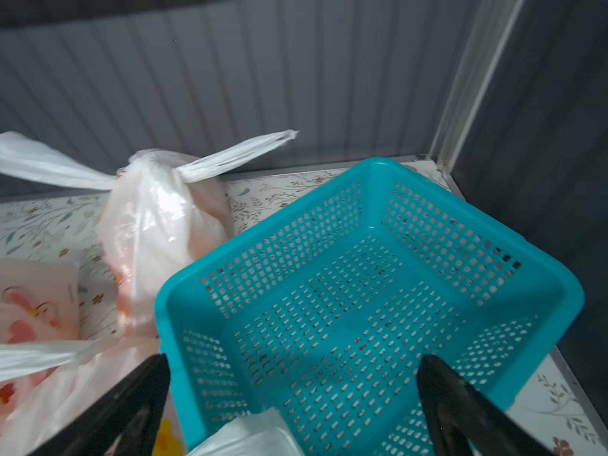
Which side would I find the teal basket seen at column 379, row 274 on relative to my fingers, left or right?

For the teal basket seen at column 379, row 274, it's right.

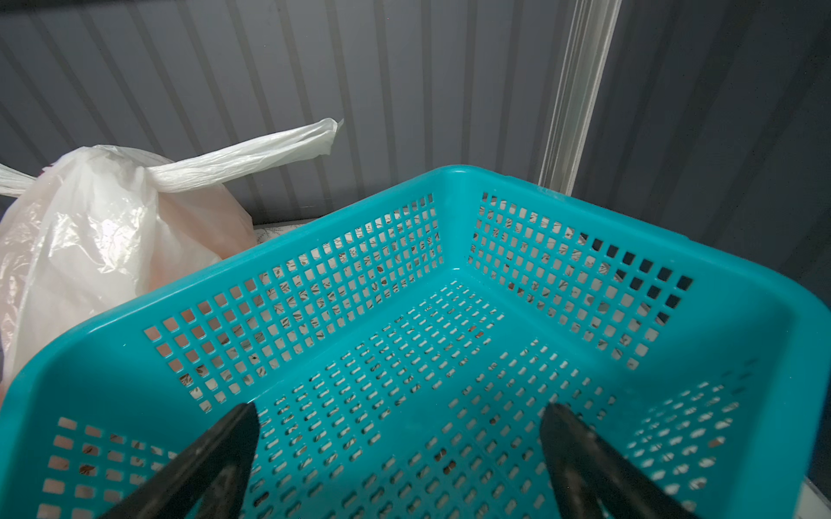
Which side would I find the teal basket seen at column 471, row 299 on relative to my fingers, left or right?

For the teal basket seen at column 471, row 299, it's right.

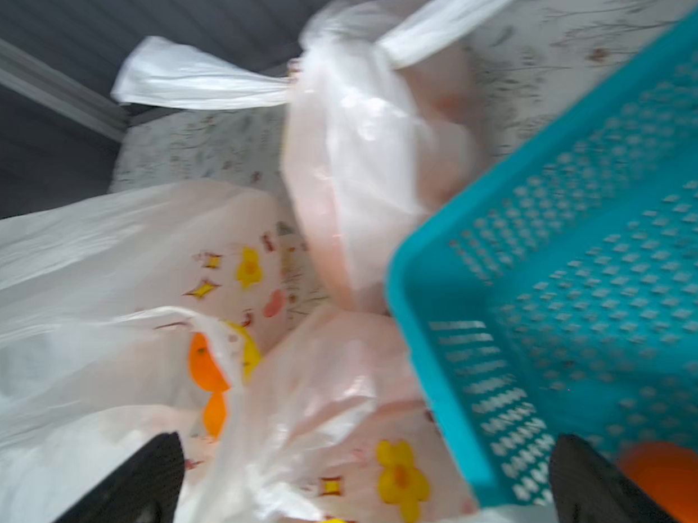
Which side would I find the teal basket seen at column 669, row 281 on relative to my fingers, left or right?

For the teal basket seen at column 669, row 281, it's right.

